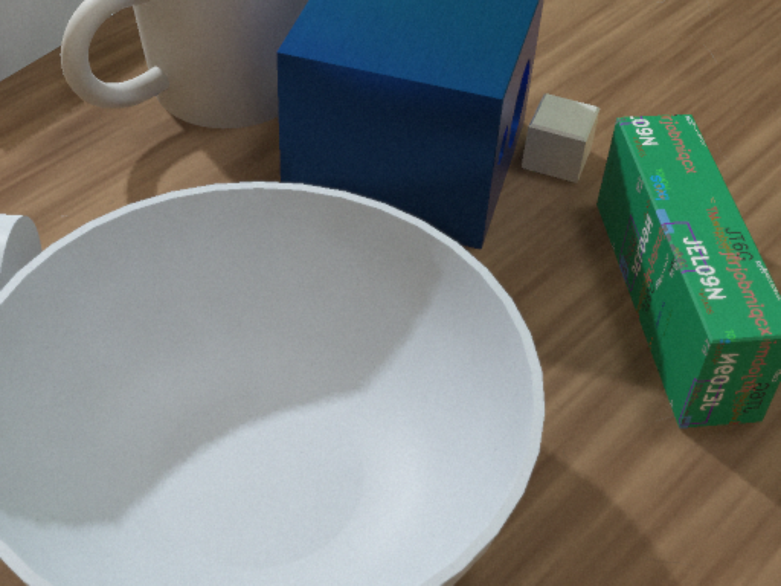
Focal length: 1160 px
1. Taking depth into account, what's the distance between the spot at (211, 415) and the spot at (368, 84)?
5 inches.
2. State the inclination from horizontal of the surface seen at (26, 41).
90 deg.
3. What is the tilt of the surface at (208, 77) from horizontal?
85 deg.
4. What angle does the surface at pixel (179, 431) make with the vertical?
89 deg.
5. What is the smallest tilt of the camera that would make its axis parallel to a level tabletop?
46 deg.
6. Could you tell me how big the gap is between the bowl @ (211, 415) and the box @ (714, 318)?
2 inches.
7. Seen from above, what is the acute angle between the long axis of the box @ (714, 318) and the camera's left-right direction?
83 deg.
